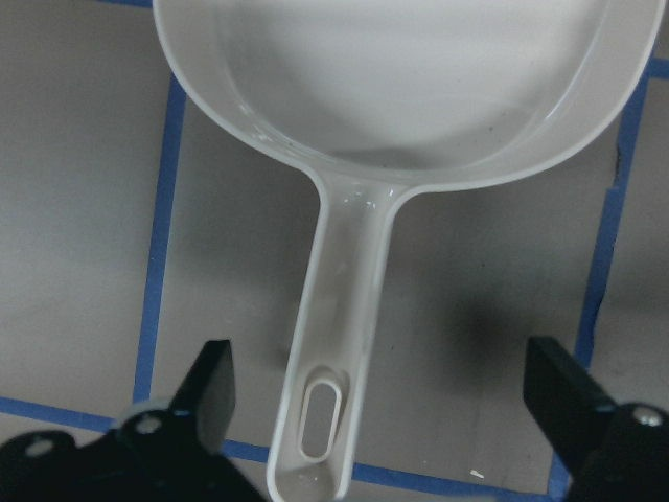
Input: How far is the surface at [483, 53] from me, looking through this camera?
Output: 24.7 cm
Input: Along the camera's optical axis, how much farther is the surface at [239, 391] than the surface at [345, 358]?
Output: 5.0 cm
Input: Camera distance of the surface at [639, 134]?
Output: 25.7 cm
